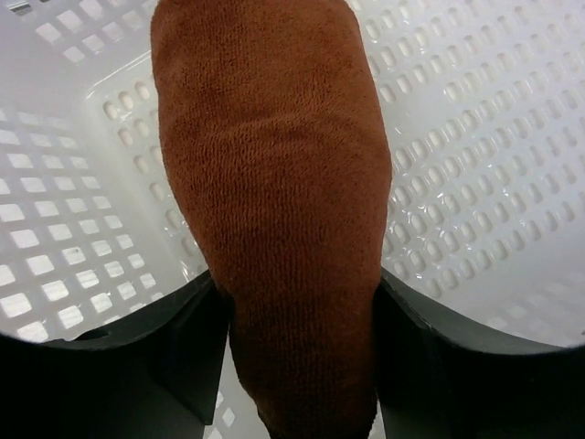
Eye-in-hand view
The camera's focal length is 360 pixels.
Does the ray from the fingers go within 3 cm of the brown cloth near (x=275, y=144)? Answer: no
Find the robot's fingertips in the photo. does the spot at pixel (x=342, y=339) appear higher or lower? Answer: lower
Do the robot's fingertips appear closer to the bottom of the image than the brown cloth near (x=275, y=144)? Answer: yes
